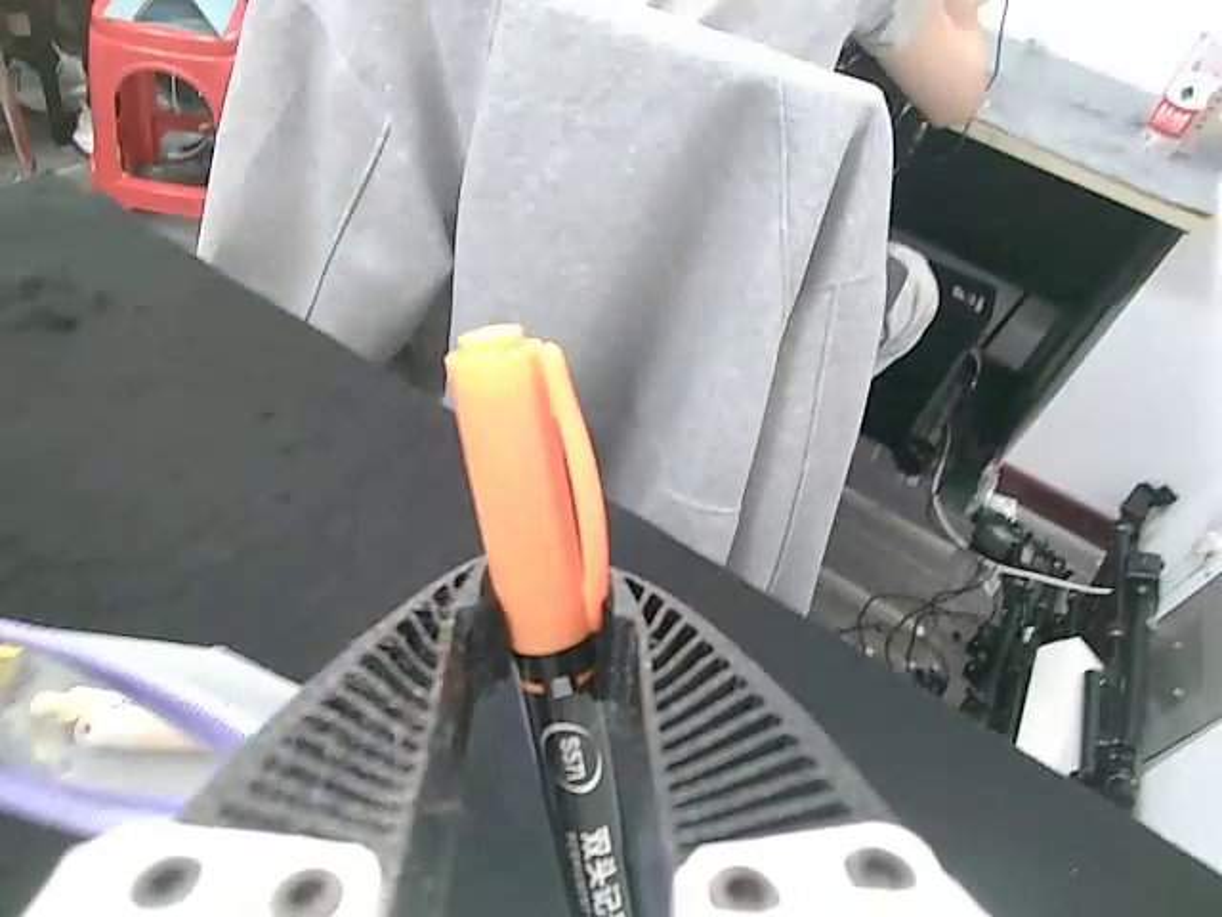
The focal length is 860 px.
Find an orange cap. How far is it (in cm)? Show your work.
Position in the image: (531, 469)
Opposite edges: (500, 326), (571, 647)
Size in the image = sqrt((571 - 500)^2 + (647 - 326)^2) = 329 px
Actual size: about 4.9 cm
Distance from the camera = focal length * actual size / size in the image = 860 * 4.9 / 329 = 12.8 cm
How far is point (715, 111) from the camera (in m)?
0.563
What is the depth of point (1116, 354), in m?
1.497
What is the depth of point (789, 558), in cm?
73.2
